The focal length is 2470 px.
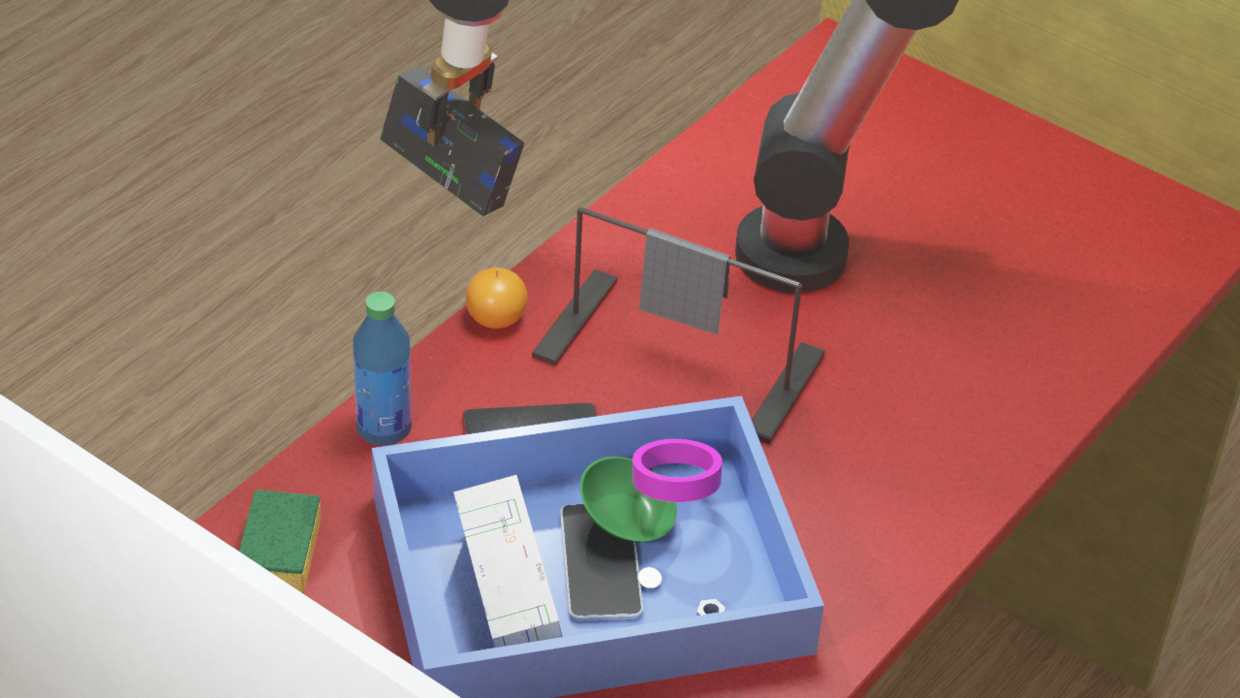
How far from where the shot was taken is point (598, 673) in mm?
2430

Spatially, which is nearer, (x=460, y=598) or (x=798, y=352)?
(x=460, y=598)

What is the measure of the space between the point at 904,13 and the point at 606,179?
1.837 m

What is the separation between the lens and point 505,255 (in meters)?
4.255

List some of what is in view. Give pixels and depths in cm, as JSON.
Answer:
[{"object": "box", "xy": [508, 563], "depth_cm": 246.1}, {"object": "sponge", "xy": [282, 534], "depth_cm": 253.1}]

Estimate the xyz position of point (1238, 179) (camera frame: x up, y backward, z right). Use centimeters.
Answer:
(20.6, -300.9, 75.2)

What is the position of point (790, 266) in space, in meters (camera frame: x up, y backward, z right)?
(0.096, -2.870, 0.198)

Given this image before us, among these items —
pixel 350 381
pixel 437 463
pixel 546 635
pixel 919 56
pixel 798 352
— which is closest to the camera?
pixel 546 635

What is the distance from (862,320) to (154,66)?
2.137 meters

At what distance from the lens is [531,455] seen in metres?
2.618

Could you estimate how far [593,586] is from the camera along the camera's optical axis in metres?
2.531

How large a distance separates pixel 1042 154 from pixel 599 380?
2.301 ft

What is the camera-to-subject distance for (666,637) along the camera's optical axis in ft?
7.932

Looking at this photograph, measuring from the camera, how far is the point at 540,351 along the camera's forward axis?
2.780 meters

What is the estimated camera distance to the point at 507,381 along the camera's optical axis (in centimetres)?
276.0

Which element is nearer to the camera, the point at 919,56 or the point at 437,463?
the point at 437,463

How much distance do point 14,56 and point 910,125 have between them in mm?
2111

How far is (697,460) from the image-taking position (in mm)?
2618
